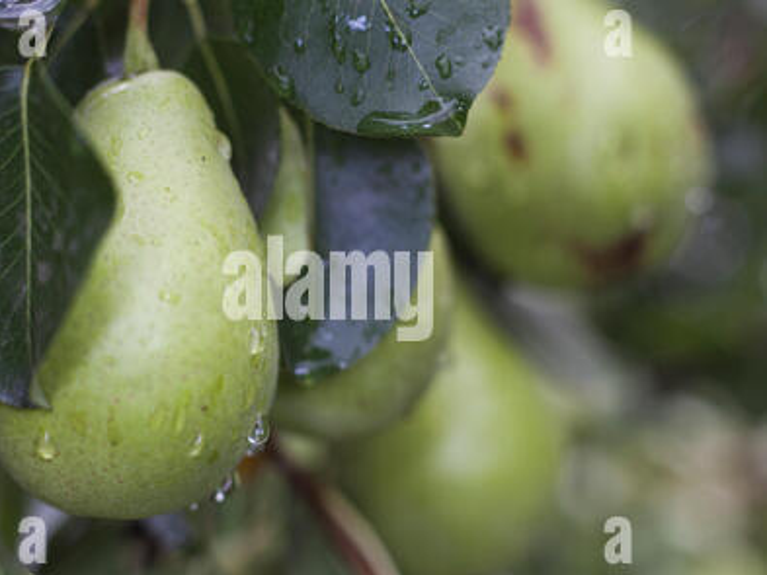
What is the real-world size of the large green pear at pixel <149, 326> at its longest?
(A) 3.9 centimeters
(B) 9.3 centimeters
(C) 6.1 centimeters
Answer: (B)
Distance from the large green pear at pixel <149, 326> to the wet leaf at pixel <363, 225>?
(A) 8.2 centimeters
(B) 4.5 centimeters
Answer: (A)
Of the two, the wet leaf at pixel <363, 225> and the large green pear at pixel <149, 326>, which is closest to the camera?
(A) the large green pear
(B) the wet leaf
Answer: (A)
